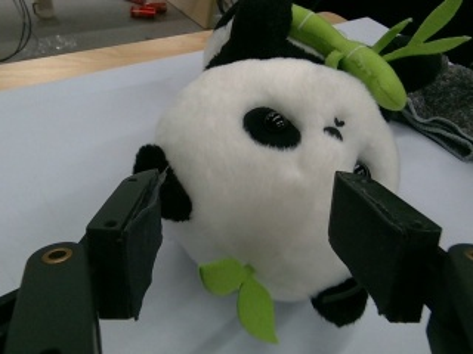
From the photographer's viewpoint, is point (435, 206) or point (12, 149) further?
point (435, 206)

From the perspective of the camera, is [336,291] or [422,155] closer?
[336,291]

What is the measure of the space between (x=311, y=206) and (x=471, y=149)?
11.89 inches

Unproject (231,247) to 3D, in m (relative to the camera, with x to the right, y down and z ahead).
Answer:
(-0.003, 0.031, 0.142)

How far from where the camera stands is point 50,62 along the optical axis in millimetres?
320

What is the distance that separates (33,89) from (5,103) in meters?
0.028

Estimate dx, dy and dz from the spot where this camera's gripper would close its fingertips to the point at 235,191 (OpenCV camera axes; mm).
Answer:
(-4, 0, 25)

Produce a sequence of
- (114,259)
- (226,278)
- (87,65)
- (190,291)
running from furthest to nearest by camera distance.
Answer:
(87,65)
(190,291)
(226,278)
(114,259)

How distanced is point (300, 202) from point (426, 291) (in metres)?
0.071

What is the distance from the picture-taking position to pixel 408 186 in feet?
0.988

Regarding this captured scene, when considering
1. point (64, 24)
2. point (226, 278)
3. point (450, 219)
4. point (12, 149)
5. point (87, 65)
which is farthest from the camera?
point (64, 24)

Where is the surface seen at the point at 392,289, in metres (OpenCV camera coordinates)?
(0.034, 0.025, 0.073)

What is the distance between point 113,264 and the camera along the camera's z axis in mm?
68

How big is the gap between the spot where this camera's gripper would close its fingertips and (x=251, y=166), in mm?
27

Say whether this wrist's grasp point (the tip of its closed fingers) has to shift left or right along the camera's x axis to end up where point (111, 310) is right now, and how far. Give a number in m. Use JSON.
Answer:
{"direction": "left", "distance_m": 0.032}

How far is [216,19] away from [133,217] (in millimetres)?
2029

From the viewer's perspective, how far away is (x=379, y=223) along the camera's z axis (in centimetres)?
7.6

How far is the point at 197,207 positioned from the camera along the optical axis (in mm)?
140

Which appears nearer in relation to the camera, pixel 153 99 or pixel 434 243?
pixel 434 243

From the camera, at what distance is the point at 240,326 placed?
18.0cm

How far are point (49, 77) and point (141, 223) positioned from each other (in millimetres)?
298

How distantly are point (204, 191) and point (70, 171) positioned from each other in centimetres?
13.1

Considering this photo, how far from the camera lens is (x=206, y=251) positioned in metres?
0.147

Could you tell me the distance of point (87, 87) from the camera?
11.09 inches

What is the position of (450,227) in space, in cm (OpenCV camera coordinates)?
(18.0, 4.3, 27.9)

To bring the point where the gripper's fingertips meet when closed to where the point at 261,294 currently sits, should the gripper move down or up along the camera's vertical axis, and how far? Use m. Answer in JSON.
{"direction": "down", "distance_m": 0.048}

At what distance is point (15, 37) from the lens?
1322 millimetres
